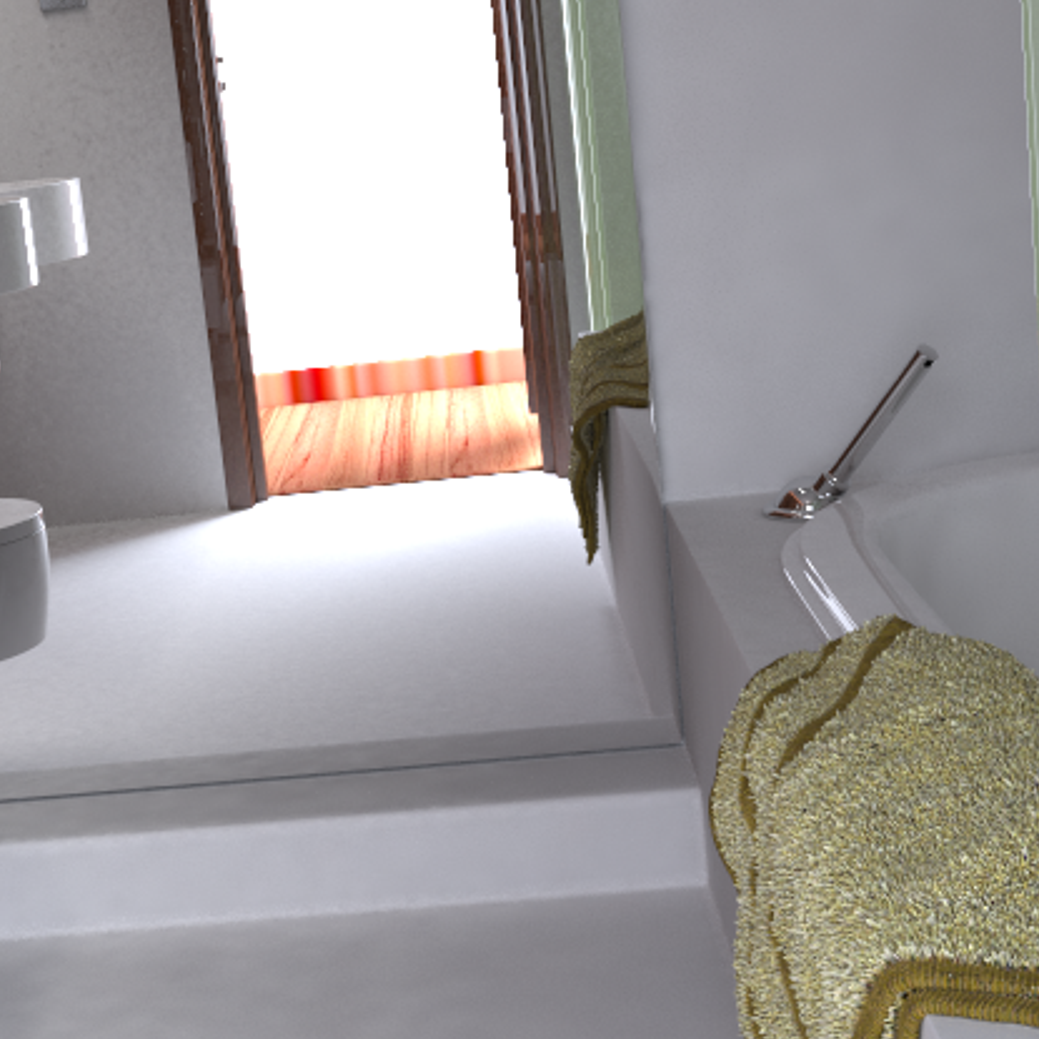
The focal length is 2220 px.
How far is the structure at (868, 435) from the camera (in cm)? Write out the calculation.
Opposite edges: (936, 354), (784, 519)
Actual span ≈ 27.0 cm
Span in the image = sqrt((936 - 784)^2 + (519 - 354)^2) = 224 px
Distance = focal length * actual span / span in the image = 2220 * 27.0 / 224 = 267.6 cm
